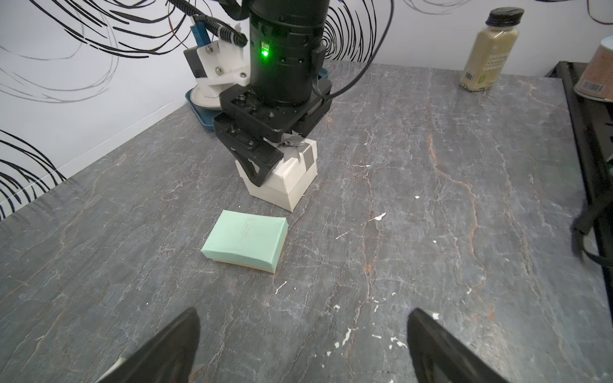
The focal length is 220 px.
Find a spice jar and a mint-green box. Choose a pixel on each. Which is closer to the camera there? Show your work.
Spice jar: pixel (488, 52), depth: about 34.8 cm
Mint-green box: pixel (245, 240), depth: about 22.5 cm
Depths: 22.5 < 34.8
Closer: mint-green box
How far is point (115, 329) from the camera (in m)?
0.21
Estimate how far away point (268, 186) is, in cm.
26.2
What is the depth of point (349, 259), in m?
0.23
